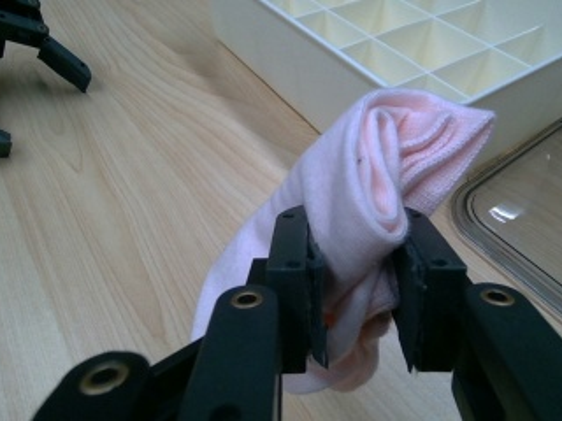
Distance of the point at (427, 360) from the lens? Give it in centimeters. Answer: 7 cm.
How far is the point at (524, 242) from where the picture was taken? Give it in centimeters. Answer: 21 cm.
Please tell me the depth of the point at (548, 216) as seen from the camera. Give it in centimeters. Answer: 22 cm.
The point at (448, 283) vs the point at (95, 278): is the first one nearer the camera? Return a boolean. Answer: True
